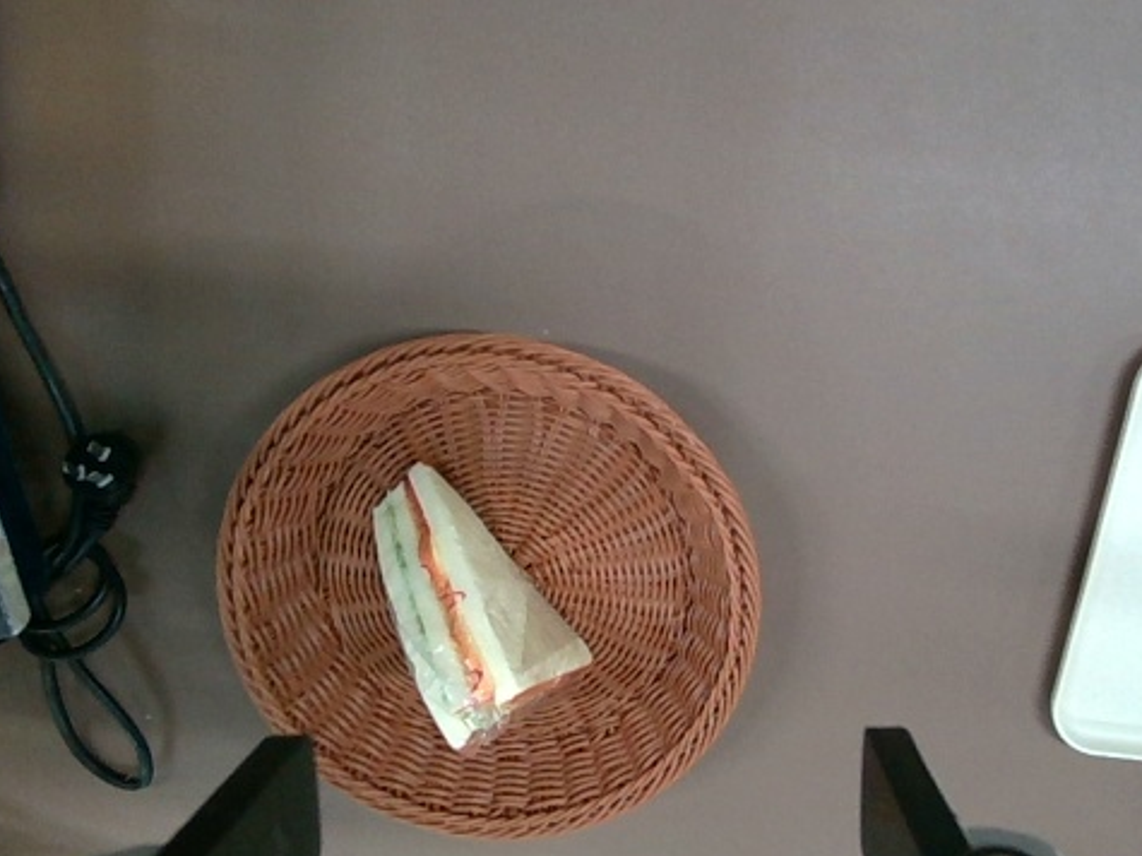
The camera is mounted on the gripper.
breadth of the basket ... 292 millimeters
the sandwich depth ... 463 millimeters
